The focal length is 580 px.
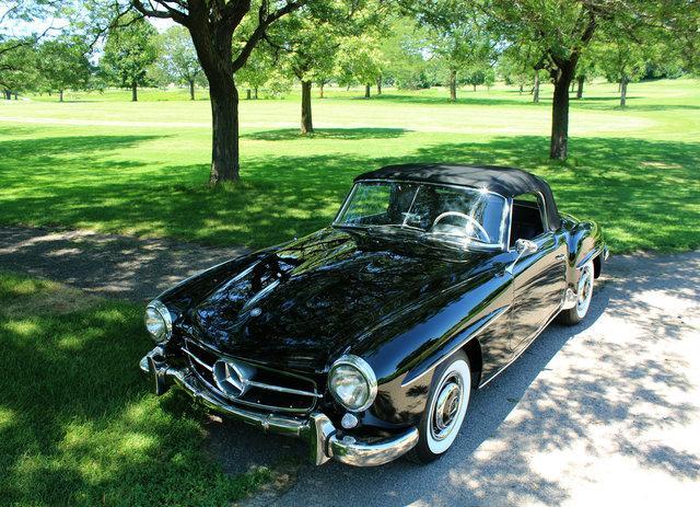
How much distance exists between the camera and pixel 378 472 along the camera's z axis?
3.27 meters

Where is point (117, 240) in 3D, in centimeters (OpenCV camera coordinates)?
(-339, -19, 848)

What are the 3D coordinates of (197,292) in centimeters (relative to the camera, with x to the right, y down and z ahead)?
(-104, 27, 397)

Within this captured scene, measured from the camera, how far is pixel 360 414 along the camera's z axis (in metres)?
2.96

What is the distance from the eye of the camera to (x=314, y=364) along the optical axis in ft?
9.91

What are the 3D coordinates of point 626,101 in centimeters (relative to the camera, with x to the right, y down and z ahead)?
(2668, -1469, 5616)

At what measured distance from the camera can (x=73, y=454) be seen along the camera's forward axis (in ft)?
10.8

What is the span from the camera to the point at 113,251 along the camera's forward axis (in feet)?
25.9

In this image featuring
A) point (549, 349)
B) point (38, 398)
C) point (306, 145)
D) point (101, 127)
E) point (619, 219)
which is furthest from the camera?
point (101, 127)

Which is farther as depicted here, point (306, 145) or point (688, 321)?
point (306, 145)

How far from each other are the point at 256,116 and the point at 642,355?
36.9 meters

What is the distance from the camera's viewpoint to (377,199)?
4871mm

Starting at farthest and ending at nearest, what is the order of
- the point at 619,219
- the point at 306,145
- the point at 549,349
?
the point at 306,145 > the point at 619,219 > the point at 549,349

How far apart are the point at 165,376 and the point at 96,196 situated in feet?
31.1

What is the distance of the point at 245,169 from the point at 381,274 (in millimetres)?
12739

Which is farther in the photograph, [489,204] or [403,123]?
[403,123]

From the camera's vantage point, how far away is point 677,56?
1257 centimetres

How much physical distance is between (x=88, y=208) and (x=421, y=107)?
4163 centimetres

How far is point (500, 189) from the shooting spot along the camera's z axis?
14.6ft

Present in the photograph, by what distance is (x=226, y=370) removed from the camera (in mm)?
3277

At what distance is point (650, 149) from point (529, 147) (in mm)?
4055

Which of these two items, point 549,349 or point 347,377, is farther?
point 549,349

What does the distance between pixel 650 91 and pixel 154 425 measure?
266 ft
